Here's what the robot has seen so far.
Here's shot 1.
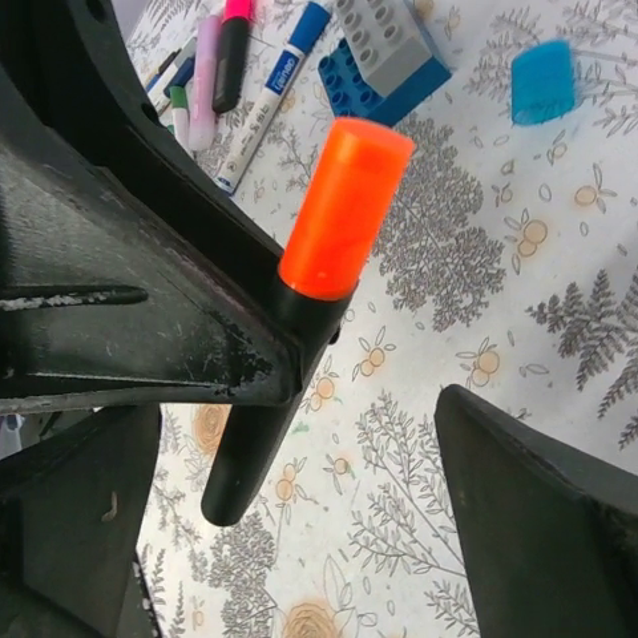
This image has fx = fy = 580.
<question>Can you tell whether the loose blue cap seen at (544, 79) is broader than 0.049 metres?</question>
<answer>no</answer>
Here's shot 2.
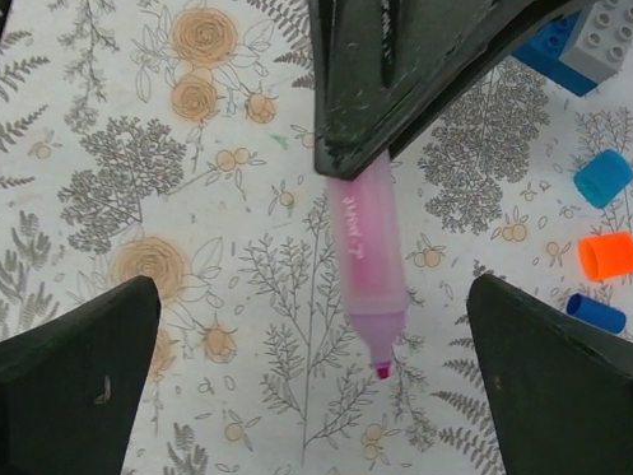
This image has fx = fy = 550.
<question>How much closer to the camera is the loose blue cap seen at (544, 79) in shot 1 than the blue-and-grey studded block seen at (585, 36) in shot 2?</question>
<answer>0.083 metres</answer>
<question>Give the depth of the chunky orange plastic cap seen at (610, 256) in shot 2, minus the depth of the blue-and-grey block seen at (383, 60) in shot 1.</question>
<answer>0.052 metres</answer>
